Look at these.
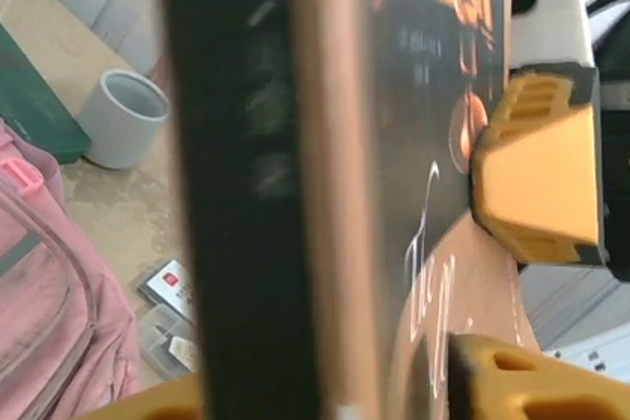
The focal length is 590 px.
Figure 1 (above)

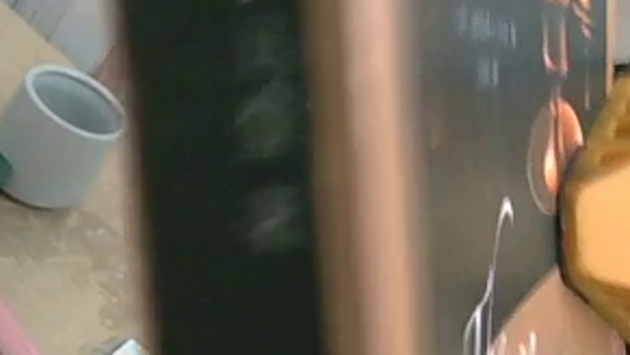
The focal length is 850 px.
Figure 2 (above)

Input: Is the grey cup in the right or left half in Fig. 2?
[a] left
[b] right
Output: a
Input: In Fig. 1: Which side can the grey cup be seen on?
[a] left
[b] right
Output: a
